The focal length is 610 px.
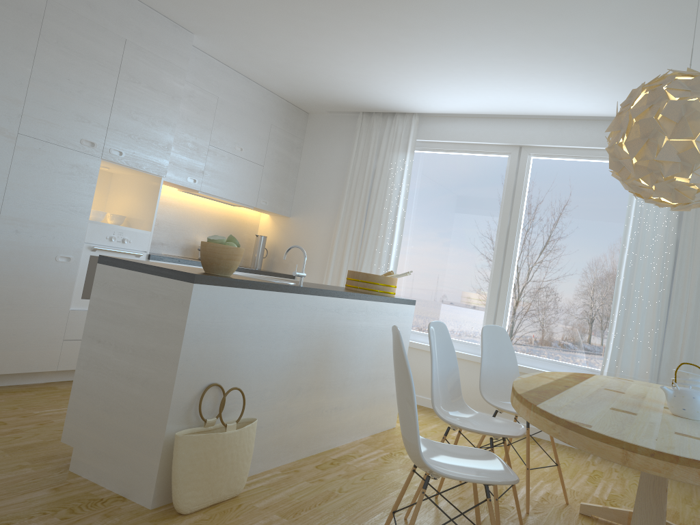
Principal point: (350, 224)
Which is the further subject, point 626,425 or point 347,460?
point 347,460

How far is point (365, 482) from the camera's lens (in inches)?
124

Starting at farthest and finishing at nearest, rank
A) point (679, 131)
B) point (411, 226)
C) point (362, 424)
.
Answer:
point (411, 226) > point (362, 424) > point (679, 131)

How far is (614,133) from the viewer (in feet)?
9.19

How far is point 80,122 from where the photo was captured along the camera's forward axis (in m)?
3.97

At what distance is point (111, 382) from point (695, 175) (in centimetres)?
261

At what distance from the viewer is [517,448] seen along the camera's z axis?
4.48m

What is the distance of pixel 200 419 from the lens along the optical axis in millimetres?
2609

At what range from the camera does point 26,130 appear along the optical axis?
3.66 m

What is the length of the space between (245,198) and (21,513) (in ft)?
12.6

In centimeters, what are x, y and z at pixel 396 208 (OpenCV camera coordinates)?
(45, -15, 586)

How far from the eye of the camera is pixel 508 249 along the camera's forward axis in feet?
17.7

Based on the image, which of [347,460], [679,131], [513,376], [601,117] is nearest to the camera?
[679,131]

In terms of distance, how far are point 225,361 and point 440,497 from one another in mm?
1364

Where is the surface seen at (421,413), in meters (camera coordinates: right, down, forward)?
(0.61, 1.61, 5.15)

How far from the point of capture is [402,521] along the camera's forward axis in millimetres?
2736

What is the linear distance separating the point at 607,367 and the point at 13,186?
14.4 ft

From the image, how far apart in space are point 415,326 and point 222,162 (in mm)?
2353

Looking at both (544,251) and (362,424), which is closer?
(362,424)

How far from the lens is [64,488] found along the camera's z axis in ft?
8.11

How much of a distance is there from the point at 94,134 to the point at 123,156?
0.90ft

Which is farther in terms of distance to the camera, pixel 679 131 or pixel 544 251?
pixel 544 251

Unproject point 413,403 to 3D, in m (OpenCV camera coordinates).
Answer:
(0.21, 0.59, 1.98)
